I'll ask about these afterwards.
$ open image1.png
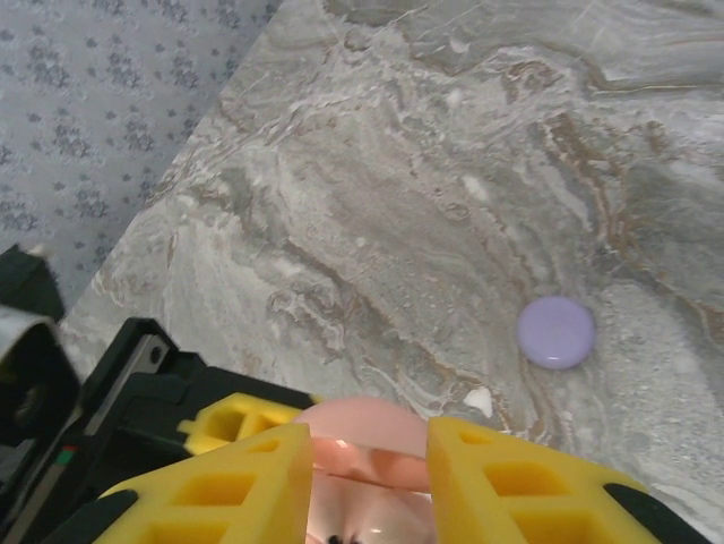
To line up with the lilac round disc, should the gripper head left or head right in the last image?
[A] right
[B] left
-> [A] right
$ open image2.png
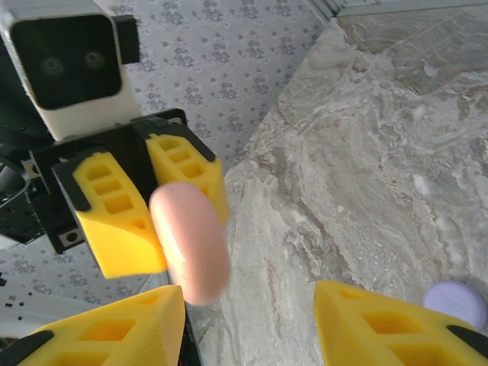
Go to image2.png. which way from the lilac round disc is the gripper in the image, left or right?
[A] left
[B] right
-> [A] left
